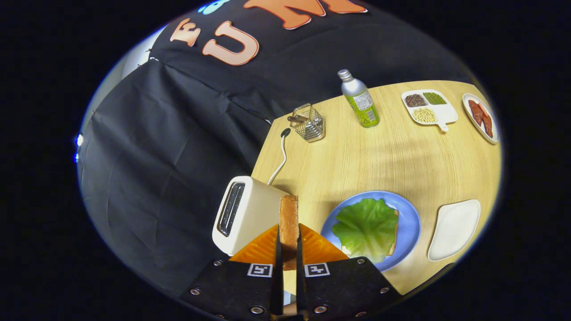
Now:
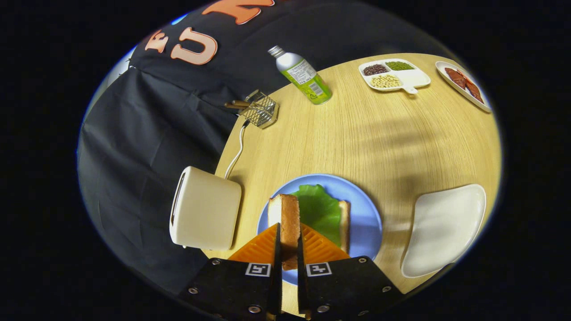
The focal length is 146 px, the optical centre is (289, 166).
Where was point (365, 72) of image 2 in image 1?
[407, 102]
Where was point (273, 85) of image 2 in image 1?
[311, 97]
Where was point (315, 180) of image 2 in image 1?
[375, 195]
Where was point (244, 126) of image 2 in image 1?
[284, 136]
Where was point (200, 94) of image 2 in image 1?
[230, 96]
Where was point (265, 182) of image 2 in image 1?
[320, 193]
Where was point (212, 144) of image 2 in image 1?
[239, 148]
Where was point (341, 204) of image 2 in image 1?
[395, 212]
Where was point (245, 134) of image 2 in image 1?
[286, 144]
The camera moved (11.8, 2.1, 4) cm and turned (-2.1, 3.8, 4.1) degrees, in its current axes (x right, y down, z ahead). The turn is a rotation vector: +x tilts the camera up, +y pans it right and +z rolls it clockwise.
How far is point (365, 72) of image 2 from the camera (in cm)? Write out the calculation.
In image 1: (407, 102)
Lens distortion: too large to triangulate
Estimated depth ~ 25.6 cm
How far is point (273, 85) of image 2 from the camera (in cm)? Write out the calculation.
In image 1: (311, 97)
Lens distortion: too large to triangulate
Estimated depth ~ 68.7 cm
